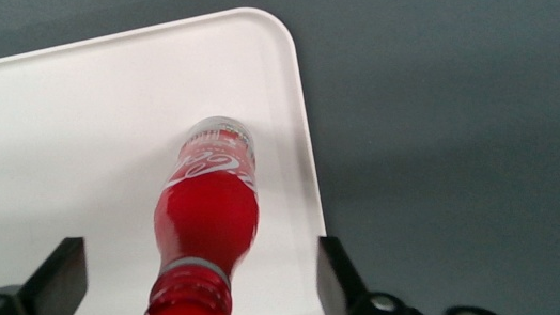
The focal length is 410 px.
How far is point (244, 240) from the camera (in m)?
0.185
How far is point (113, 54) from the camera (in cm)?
30.1
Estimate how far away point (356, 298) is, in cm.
10.2
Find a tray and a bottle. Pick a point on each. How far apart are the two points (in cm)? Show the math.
Tray: pixel (10, 155), depth ≈ 31.7 cm
Bottle: pixel (207, 208), depth ≈ 18.6 cm
Gap across the image ≈ 15.8 cm
Depth gap = 31.7 − 18.6 = 13.1 cm
Straight-line distance = √(gap across the image² + depth gap²) = √(15.8² + 13.1²) = 20.5 cm
